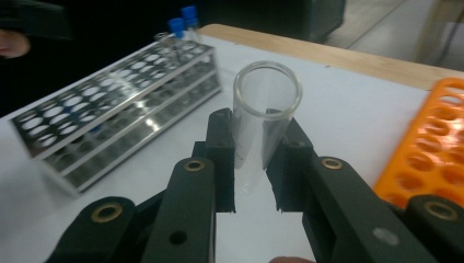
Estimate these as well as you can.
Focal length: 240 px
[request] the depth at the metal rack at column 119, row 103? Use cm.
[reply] 26.6
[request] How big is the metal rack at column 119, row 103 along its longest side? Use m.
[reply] 0.240
